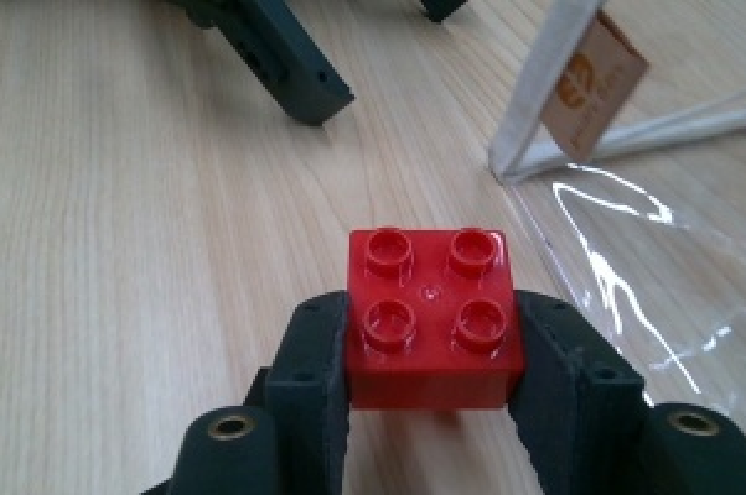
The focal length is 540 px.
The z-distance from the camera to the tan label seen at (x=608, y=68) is 0.12 meters.
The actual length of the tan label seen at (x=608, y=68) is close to 0.03 meters.
